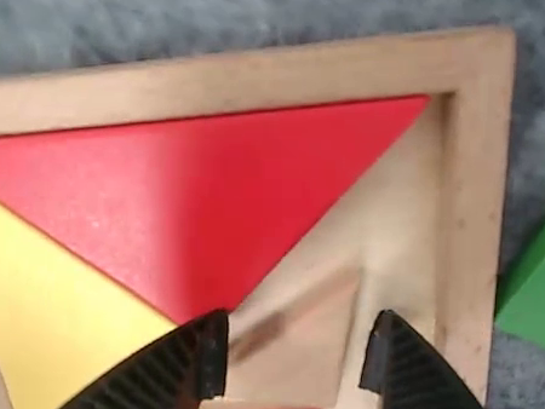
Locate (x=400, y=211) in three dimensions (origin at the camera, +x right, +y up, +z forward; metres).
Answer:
(0.027, -0.001, 0.118)

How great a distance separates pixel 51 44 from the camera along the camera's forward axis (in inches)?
4.11

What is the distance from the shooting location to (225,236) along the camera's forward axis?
112mm

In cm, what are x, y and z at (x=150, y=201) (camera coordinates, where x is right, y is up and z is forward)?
(-2.4, 0.1, 10.9)

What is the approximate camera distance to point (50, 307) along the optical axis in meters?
0.117

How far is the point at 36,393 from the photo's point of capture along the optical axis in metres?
0.127

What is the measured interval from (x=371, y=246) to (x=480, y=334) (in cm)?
3.1

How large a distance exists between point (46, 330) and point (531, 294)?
104 mm

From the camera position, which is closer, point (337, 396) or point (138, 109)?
point (138, 109)

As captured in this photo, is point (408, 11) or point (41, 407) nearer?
point (408, 11)

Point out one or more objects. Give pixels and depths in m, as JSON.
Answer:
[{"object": "yellow triangle", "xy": [39, 299], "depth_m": 0.117}, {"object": "red triangle", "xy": [182, 207], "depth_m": 0.109}]

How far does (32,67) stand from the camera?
0.106 metres

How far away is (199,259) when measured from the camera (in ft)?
0.373

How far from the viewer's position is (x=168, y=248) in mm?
112

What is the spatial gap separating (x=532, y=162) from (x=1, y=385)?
12.7 centimetres

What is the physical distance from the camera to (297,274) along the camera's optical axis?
12.4 cm
